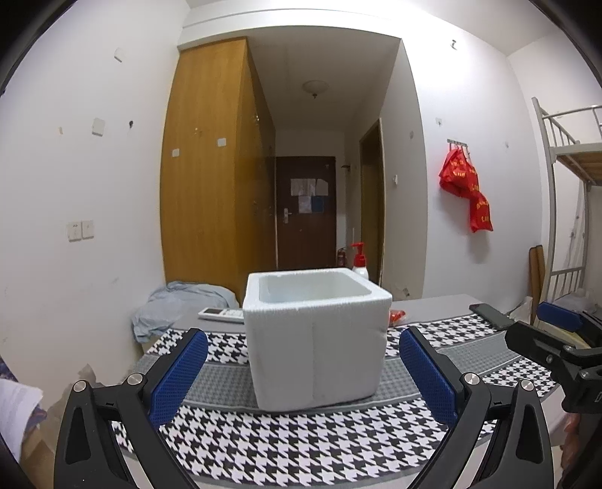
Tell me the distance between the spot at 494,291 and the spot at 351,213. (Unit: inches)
94.6 inches

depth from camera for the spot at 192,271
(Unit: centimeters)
151.3 centimeters

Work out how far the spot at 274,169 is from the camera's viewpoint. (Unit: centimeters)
370.9 centimeters

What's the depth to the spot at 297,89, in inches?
87.9 inches

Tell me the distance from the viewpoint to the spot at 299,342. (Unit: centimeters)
25.1 centimeters

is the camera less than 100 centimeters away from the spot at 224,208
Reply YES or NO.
NO

